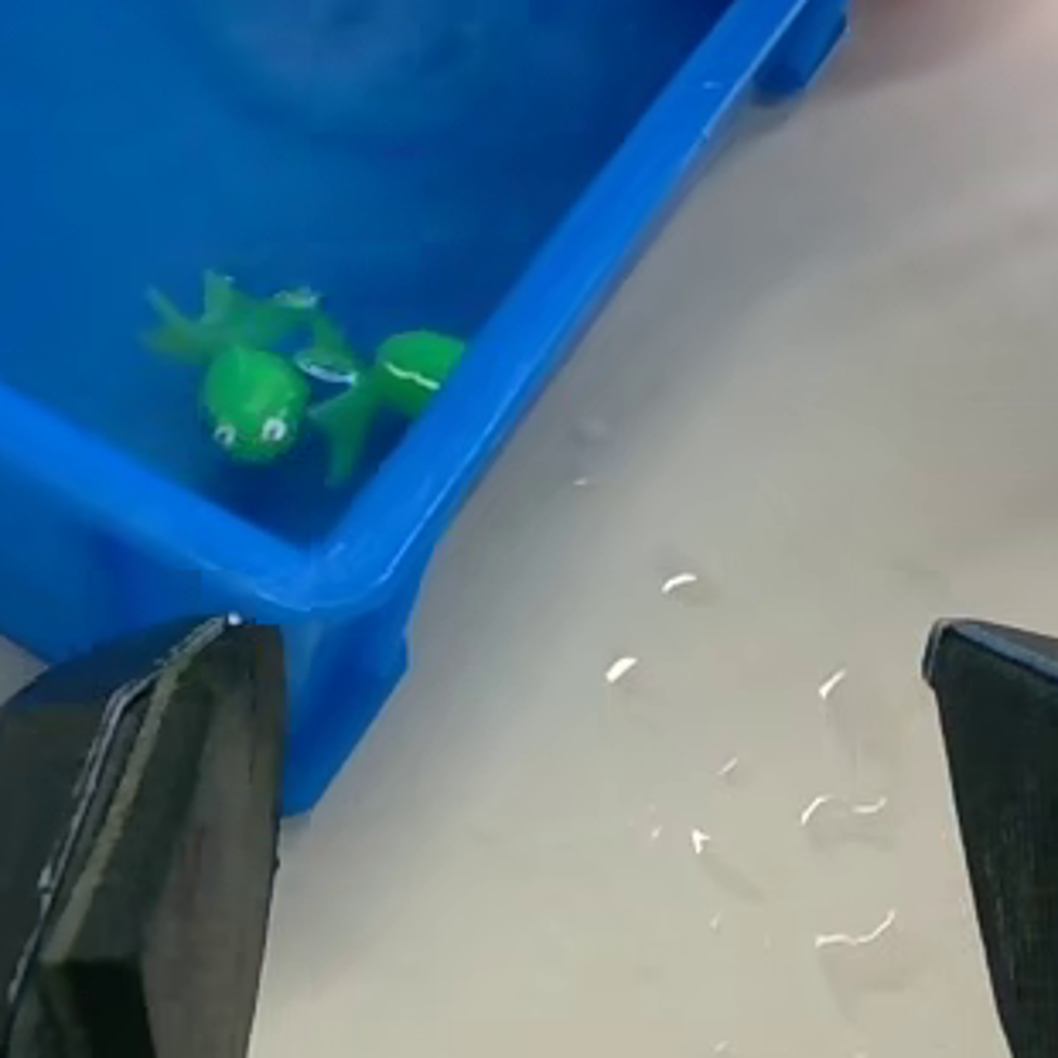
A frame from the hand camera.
(1) Let me know the depth of the fish near 288,377. Roughly is fine.
Solution: 20 centimeters
